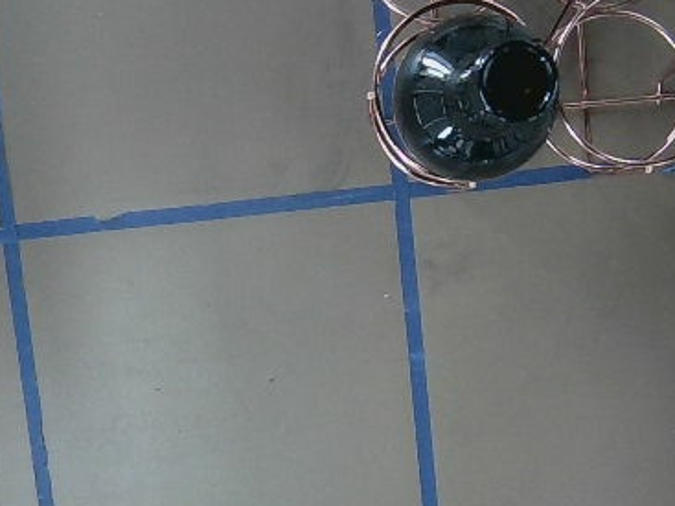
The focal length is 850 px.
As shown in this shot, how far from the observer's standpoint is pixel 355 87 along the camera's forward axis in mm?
525

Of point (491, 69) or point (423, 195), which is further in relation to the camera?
point (423, 195)

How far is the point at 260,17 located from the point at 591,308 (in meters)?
0.27

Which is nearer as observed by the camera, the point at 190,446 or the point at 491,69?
the point at 491,69

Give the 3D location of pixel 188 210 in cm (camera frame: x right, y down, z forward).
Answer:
(-9.2, -2.6, 53.5)

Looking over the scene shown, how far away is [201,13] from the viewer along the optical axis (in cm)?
52.7

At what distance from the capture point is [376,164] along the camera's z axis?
1.729 ft

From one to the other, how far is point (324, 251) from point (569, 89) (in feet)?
0.59

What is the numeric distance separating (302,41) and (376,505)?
0.967ft

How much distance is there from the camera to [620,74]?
515mm

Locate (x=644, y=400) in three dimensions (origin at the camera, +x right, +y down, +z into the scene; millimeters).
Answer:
(195, 93, 527)

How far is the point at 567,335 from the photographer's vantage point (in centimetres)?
52.7

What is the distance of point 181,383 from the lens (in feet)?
1.78

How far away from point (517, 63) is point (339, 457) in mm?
335

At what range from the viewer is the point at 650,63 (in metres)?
0.51

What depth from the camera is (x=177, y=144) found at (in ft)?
1.75

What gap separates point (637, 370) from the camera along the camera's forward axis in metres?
0.53

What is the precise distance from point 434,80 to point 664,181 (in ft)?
0.76

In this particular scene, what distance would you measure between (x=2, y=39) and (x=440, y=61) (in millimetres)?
309

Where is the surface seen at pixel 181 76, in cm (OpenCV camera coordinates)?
(-9.5, -10.8, 53.0)
